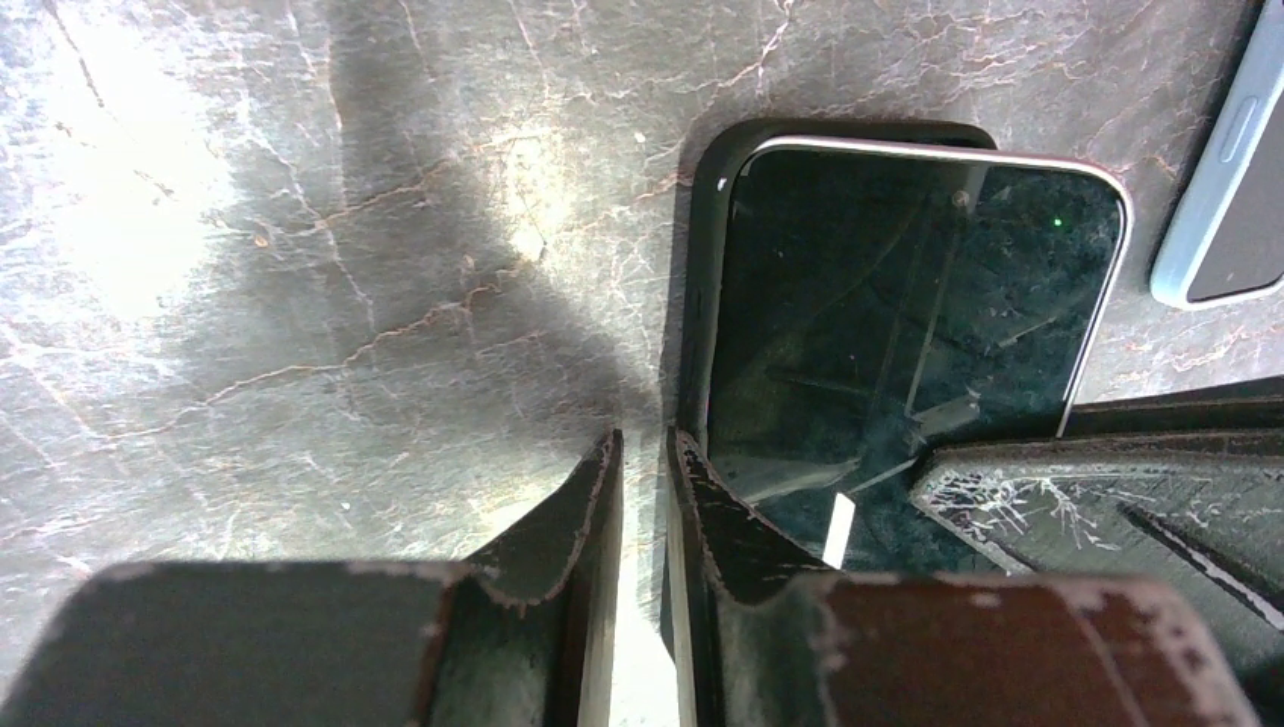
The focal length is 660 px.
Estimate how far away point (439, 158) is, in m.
0.110
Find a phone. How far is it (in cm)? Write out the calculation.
Pixel: (903, 265)
Opposite edges: (684, 337), (1078, 371)
Apparent span = √((1078 - 684)² + (371 - 337)²) = 395 px
Real span ≈ 7.8 cm
Distance = focal length · real span / apparent span = 660 · 7.8 / 395 = 13.0 cm
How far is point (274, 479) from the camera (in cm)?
12.2
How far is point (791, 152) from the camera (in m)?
0.121
